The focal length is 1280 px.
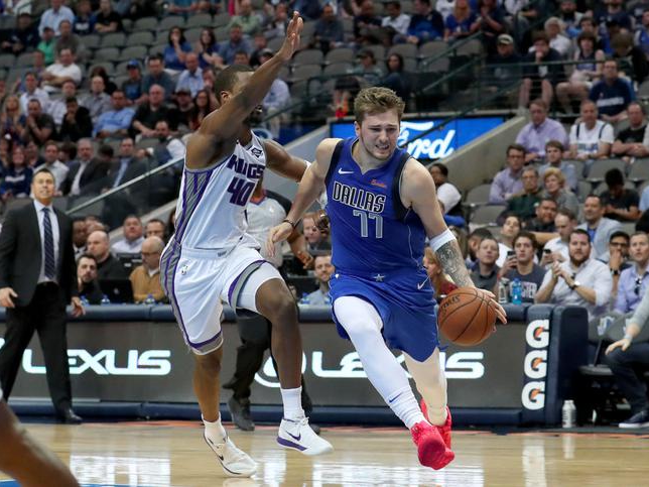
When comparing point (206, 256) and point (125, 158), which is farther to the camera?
point (125, 158)

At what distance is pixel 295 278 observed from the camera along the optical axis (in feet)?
42.1

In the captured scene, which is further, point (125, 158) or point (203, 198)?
point (125, 158)

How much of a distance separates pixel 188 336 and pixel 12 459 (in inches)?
135

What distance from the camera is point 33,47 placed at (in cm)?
2345

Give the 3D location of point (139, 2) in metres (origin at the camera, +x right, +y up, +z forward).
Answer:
(-3.36, 4.37, 23.15)

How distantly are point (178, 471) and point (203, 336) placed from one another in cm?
84

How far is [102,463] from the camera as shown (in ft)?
25.6

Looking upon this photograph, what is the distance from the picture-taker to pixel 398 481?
22.2 ft

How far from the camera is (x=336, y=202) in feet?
23.4

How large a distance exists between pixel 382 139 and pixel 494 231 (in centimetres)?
772

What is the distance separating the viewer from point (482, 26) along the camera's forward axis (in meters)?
18.0

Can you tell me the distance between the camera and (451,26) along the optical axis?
18.8 meters

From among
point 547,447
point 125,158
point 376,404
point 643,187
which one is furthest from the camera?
point 125,158

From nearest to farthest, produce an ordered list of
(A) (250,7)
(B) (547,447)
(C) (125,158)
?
(B) (547,447)
(C) (125,158)
(A) (250,7)

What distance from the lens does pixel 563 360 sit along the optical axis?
1047 centimetres

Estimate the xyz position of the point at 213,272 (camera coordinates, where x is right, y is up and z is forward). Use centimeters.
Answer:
(-62, -16, 713)

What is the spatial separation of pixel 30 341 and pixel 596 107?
7.30m

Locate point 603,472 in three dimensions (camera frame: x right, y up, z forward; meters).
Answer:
(1.56, -1.28, 7.15)

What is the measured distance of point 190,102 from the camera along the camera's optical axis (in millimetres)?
18623

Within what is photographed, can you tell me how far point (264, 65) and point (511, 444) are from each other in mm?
3740

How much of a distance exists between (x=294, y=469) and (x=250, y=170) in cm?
177

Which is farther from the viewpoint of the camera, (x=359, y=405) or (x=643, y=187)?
(x=643, y=187)
